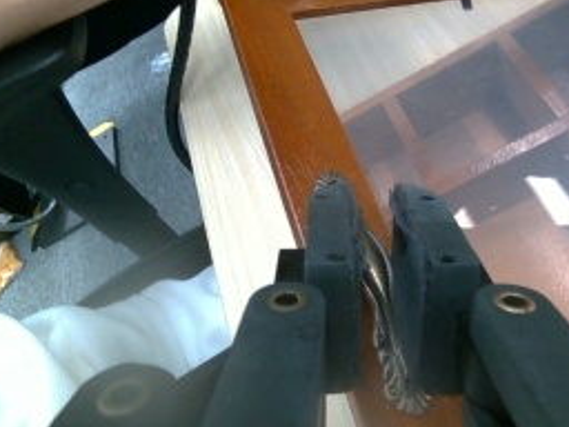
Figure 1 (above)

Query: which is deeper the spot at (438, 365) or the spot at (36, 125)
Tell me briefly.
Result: The more distant is the spot at (36, 125).
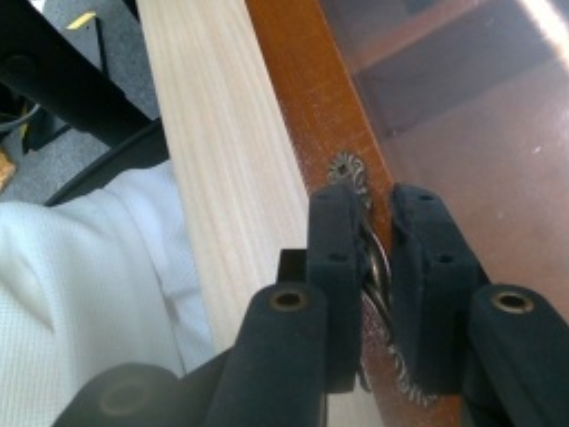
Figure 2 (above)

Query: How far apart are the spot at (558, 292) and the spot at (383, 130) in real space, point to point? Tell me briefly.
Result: That's roughly 9.0cm.
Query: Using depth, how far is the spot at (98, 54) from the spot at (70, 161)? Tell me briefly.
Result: About 31.5cm apart.
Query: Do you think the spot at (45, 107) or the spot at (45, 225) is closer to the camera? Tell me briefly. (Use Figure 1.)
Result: That's the spot at (45, 107).
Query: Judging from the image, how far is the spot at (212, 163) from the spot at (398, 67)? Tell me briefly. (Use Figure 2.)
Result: 9.5cm or so.
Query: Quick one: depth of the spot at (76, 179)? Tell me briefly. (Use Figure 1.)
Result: I'd estimate 48.0cm.
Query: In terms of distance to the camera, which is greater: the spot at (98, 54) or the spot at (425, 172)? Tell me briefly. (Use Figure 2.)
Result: The spot at (98, 54) sits farther back.
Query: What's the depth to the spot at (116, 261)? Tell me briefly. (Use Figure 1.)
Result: 132.8cm, roughly.
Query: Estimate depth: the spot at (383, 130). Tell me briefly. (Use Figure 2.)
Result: Close to 19.7cm.
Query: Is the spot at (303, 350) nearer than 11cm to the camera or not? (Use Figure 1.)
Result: Yes.
